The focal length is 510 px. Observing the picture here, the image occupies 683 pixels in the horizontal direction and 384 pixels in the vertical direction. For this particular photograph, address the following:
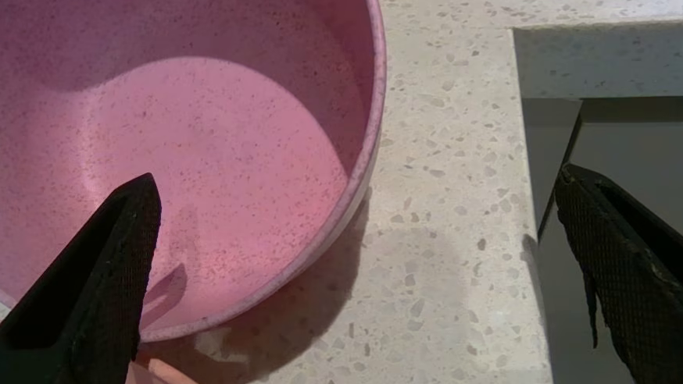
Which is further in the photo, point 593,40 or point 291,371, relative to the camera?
point 593,40

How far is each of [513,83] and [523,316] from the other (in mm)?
90

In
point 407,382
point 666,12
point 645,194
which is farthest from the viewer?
point 645,194

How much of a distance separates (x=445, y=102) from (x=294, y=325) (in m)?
0.097

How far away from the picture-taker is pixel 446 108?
0.605ft

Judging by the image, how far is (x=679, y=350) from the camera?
86 mm

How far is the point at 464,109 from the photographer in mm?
183

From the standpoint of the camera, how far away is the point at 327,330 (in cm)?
13.8

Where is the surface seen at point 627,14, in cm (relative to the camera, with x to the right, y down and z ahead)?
(10.9, -6.8, 20.1)

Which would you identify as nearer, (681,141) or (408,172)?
(408,172)

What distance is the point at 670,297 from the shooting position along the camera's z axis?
89mm

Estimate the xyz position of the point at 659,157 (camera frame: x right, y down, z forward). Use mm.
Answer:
(162, -18, 267)

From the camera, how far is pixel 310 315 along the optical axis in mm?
142

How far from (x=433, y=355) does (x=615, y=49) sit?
0.151m

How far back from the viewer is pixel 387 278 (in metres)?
0.146

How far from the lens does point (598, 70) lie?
21.6 centimetres

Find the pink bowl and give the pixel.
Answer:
[148, 115]

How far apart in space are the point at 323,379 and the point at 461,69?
0.414 feet
